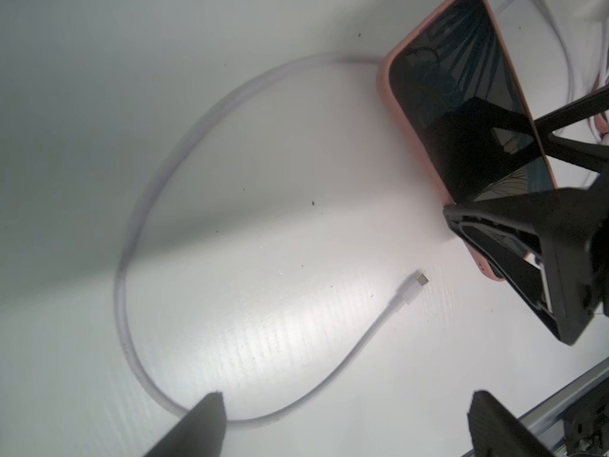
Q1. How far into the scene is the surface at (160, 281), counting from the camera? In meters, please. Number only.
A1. 0.175

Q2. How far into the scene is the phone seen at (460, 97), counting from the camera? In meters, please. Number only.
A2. 0.162

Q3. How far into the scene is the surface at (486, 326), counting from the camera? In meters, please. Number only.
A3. 0.235

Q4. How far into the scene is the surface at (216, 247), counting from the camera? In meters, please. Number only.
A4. 0.180

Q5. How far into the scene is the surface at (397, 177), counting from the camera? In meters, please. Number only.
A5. 0.202

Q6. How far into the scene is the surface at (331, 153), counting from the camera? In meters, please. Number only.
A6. 0.190

